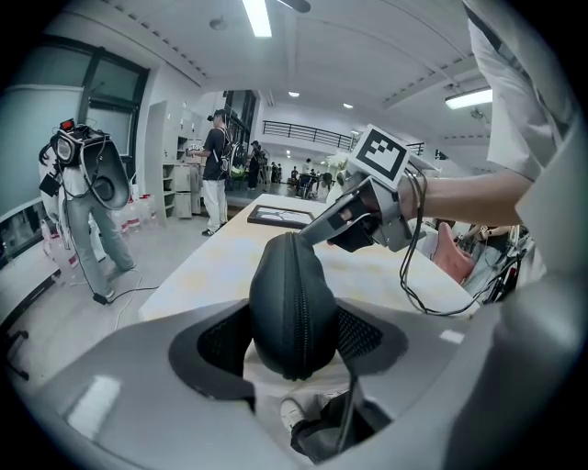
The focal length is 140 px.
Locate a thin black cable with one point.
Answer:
[403, 270]

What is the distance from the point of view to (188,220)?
1.976 m

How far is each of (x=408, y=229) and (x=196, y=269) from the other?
306 mm

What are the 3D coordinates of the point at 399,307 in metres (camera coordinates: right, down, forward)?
(0.165, 0.115, 0.163)

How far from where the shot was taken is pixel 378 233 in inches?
6.91

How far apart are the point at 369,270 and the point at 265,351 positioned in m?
0.242

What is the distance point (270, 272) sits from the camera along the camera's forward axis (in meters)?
0.105

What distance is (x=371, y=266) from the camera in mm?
258

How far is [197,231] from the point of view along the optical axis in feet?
5.737

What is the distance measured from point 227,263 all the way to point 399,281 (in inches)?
12.32

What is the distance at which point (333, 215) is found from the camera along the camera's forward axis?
17.3cm

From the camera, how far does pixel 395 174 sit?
132 millimetres

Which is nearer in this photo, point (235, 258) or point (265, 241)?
point (235, 258)

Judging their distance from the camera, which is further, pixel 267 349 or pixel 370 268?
pixel 370 268

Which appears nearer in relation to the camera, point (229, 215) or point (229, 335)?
point (229, 335)

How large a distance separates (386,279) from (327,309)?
0.209 meters

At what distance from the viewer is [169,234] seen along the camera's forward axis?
1.510 m

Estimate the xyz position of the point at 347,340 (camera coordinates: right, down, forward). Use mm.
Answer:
(39, 72, 75)
